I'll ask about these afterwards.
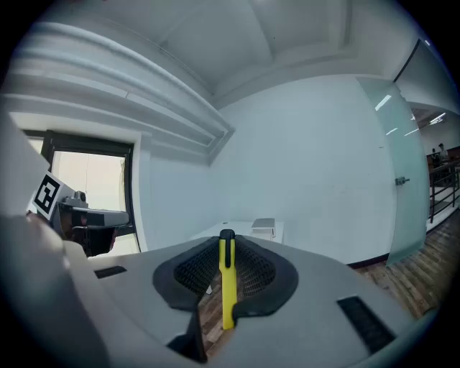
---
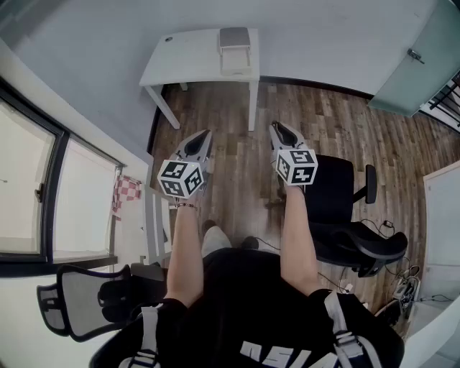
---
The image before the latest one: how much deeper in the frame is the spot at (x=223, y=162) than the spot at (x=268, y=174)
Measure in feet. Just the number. 1.0
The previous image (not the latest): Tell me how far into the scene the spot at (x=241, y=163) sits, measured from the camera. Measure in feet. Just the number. 4.6
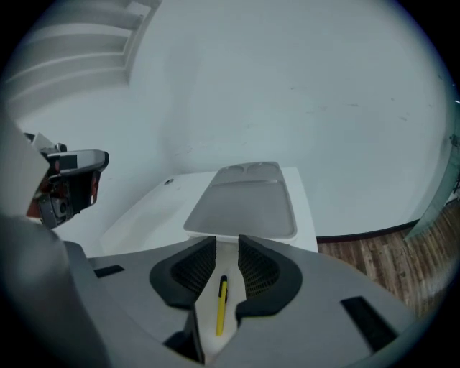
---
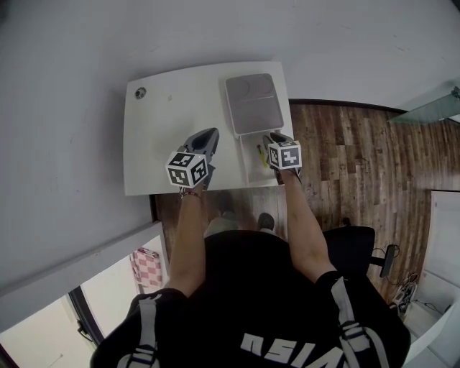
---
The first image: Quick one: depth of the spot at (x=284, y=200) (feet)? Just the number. 3.7
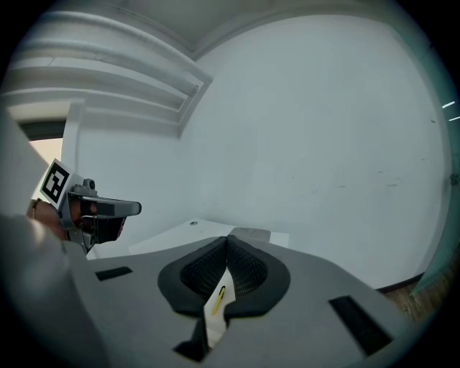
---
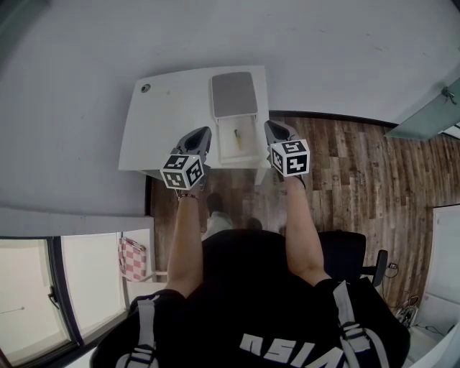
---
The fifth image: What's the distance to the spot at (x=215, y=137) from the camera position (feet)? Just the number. 2.7
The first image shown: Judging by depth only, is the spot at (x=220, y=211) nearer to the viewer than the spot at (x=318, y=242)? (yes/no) no
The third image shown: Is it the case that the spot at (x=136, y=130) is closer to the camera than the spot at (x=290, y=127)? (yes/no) no
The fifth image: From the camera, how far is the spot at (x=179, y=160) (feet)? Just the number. 3.5
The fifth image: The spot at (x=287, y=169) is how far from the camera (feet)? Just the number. 1.9
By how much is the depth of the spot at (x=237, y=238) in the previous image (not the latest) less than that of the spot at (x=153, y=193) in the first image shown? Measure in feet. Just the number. 2.7
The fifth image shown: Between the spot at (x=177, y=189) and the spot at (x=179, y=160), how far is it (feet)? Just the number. 1.0
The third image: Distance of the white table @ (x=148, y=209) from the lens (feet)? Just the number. 1.4
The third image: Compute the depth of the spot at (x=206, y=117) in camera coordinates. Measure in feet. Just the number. 1.6
